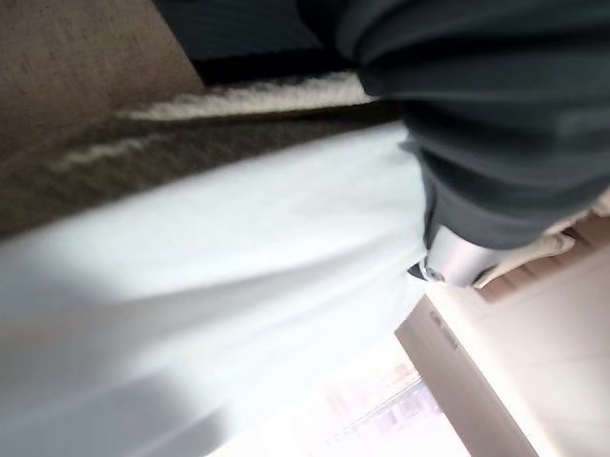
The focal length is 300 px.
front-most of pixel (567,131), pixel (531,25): pixel (531,25)
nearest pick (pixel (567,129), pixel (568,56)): pixel (568,56)
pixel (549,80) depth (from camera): 112 millimeters
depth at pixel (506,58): 113 millimeters
